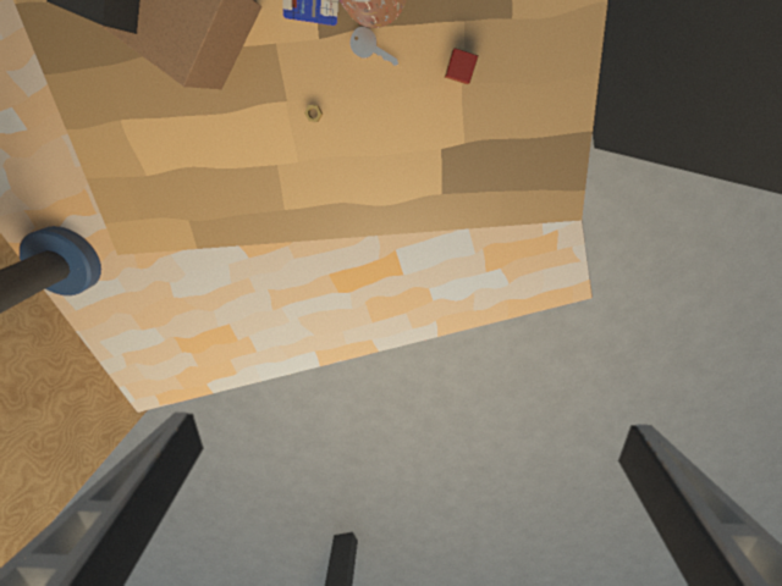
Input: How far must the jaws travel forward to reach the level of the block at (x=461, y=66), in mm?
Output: That'd be 377 millimeters.
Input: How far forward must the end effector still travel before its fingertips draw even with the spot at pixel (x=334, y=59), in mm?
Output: Around 402 millimeters to go.
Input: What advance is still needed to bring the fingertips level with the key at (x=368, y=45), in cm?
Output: Roughly 39.9 centimeters.
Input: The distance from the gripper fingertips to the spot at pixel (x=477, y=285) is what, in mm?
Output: 436 millimeters.
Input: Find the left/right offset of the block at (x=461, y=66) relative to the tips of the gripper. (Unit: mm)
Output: Around 48 millimeters to the right.
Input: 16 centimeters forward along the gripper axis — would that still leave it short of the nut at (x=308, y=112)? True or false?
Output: true
